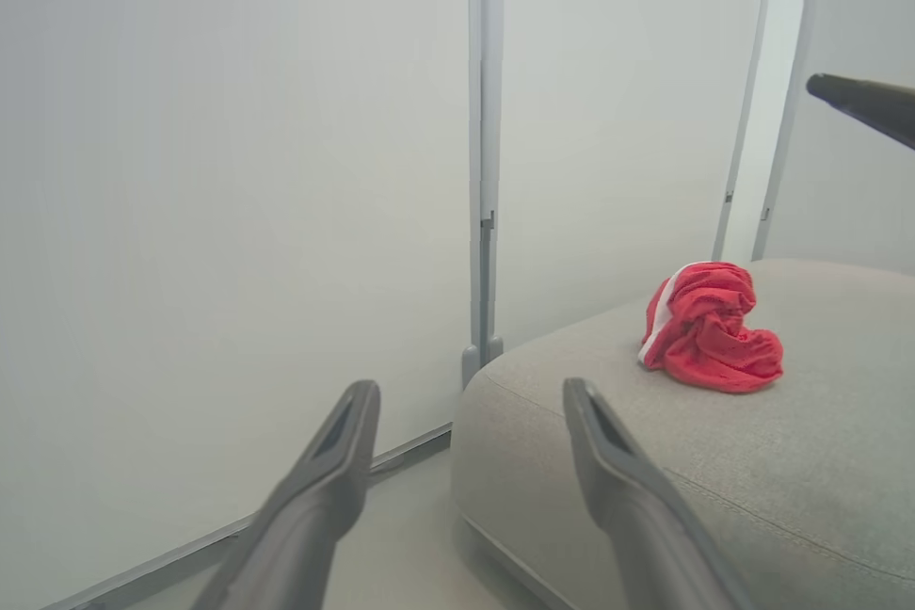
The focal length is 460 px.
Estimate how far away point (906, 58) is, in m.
0.864
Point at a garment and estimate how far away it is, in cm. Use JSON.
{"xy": [724, 356], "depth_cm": 48.9}
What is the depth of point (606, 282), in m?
1.232
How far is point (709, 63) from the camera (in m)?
1.167
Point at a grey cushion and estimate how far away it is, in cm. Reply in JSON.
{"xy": [837, 469], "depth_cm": 37.9}
